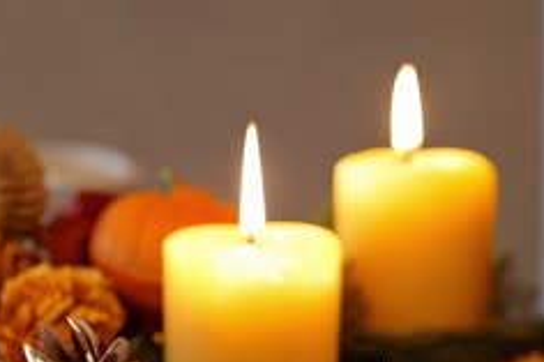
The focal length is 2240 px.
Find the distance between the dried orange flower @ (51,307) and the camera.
931 millimetres
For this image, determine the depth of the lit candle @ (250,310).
865 millimetres
